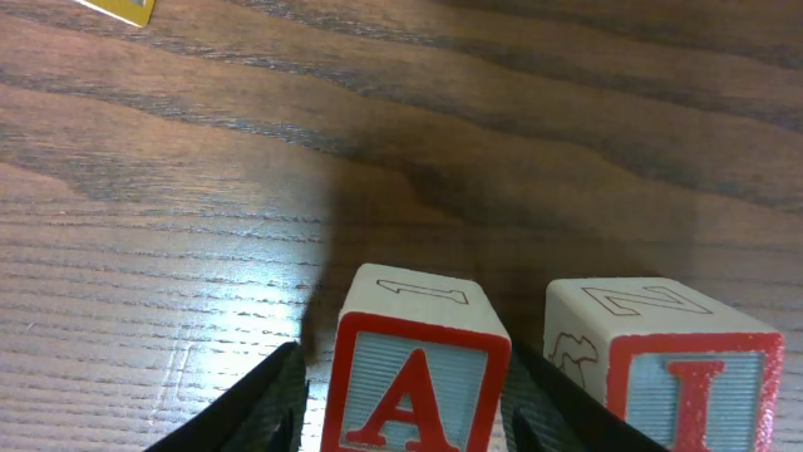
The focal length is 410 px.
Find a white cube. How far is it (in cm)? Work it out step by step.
Pixel: (422, 343)
Edges: (333, 355), (504, 380)
Size in the image = √((504 − 333)² + (380 − 355)²) = 173 px
Real size ≈ 3.0 cm
Distance = focal length × real size ÷ size in the image = 410 × 3.0 ÷ 173 = 7.1 cm
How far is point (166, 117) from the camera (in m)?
0.093
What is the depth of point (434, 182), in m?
0.095
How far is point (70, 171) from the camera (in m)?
0.096
